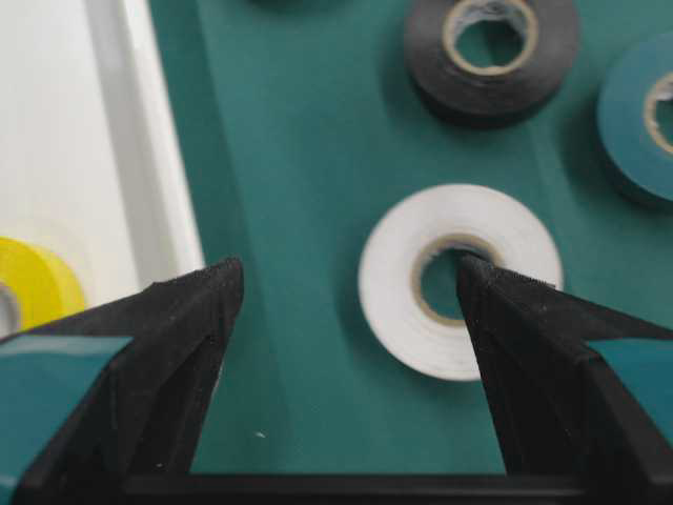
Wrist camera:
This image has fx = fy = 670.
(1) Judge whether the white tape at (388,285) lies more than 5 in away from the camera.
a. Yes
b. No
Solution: a.
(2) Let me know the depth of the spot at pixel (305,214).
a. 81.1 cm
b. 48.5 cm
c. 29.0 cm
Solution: c.
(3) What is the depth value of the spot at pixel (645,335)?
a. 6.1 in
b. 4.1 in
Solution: b.
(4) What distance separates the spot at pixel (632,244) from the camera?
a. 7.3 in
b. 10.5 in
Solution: b.
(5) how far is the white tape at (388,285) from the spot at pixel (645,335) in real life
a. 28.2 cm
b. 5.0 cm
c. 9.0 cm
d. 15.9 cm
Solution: d.
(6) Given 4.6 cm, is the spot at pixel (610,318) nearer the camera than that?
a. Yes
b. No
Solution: b.
